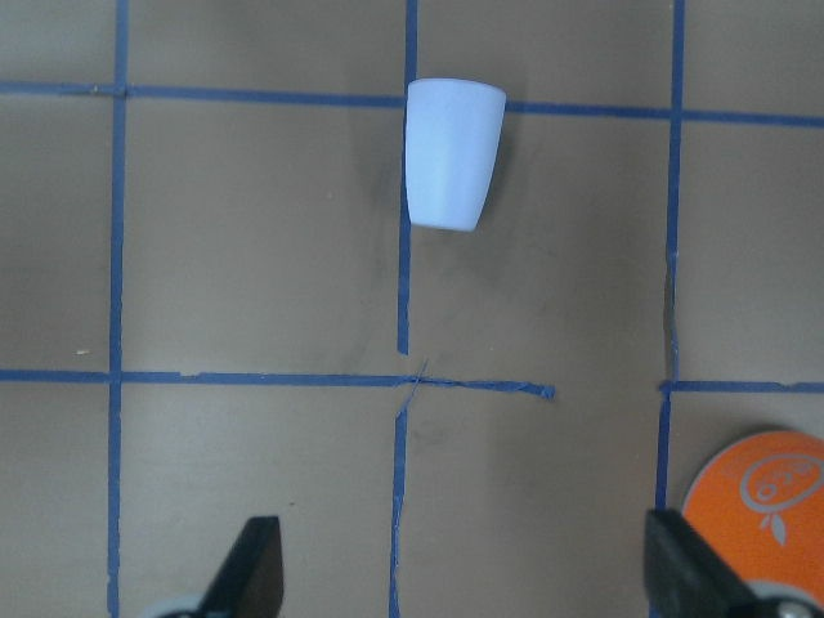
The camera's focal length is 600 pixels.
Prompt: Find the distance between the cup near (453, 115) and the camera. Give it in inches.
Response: approx. 17.3 in

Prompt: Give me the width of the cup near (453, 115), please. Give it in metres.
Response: approx. 0.068 m

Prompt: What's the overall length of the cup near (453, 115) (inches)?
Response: approx. 4.2 in

